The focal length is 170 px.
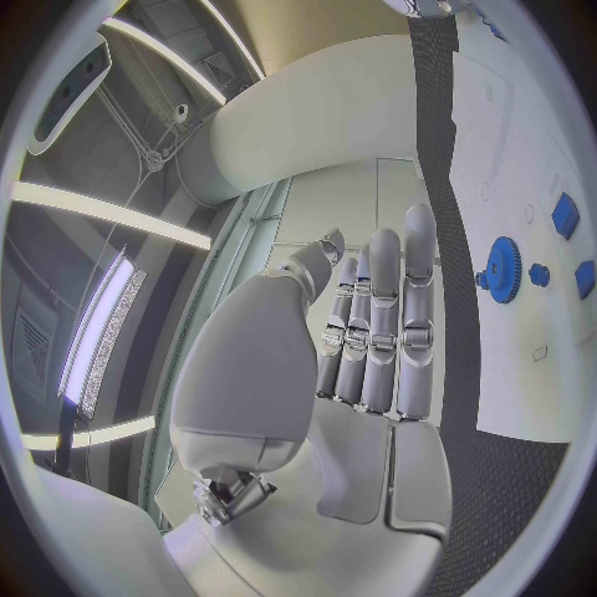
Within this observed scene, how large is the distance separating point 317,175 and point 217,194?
117.7cm

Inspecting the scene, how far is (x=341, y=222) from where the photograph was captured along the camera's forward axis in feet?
4.757

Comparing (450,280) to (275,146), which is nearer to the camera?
(450,280)

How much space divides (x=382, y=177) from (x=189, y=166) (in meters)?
2.005

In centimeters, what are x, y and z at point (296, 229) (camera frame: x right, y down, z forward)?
(-4.7, -57.2, 165.8)

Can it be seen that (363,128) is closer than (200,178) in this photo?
Yes

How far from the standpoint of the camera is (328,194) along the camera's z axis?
1629 millimetres

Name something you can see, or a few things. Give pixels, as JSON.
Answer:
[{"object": "blue gear", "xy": [504, 264]}]

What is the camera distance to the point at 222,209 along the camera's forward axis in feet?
6.285

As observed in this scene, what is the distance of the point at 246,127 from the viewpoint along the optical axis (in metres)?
1.065

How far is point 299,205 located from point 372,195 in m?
0.782

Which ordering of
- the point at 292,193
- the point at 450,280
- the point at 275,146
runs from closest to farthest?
the point at 450,280
the point at 275,146
the point at 292,193

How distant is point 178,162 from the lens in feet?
4.485

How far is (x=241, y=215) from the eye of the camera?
197.2 centimetres

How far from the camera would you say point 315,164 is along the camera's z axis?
1201 millimetres

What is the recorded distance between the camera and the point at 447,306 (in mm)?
259

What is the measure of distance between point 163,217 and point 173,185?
0.359m

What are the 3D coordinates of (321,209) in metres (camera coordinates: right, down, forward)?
(0.201, -0.727, 1.604)
